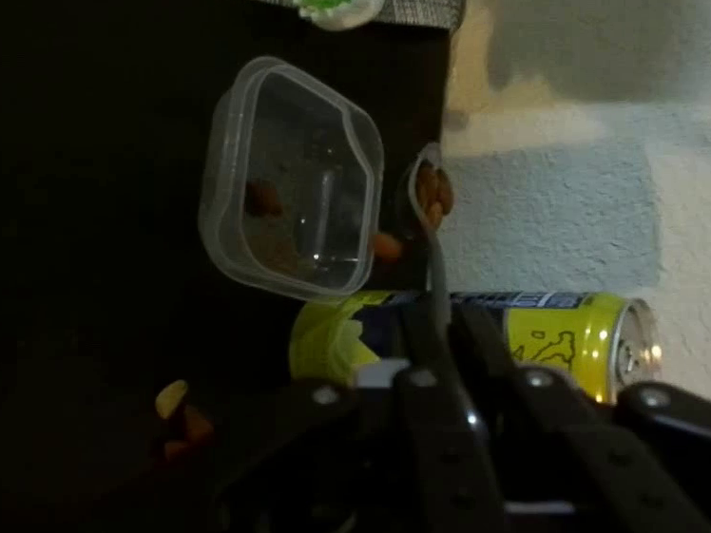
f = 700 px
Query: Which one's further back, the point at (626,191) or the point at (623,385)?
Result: The point at (626,191)
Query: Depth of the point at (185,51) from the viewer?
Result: About 27.2 cm
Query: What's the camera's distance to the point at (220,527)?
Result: About 9.1 cm
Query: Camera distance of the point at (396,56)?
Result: About 39.5 cm
